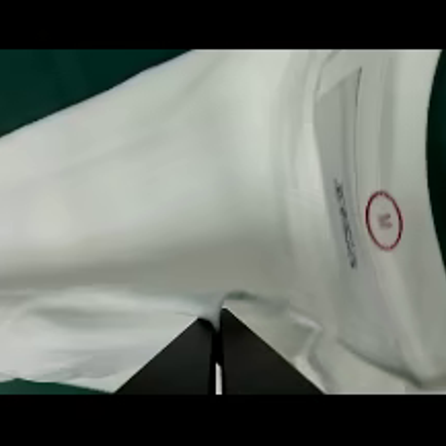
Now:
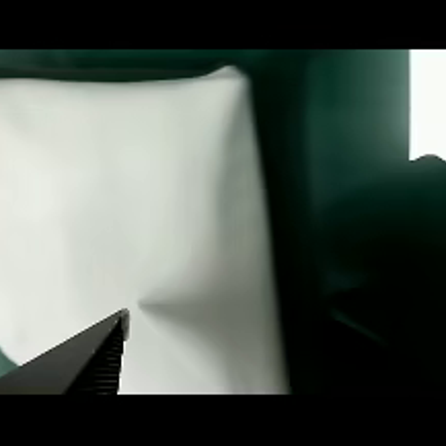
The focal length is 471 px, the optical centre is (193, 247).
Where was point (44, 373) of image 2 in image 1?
on the gripper
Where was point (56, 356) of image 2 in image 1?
on the gripper
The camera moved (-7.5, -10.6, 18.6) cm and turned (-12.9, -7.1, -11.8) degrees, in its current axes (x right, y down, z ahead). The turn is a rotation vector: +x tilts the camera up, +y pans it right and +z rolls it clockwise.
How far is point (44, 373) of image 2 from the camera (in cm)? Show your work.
Same point in image 1: it moves with the camera, so can't triangulate
Estimated depth: about 12.1 cm
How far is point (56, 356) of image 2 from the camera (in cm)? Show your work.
Same point in image 1: it moves with the camera, so can't triangulate
Estimated depth: about 13.0 cm
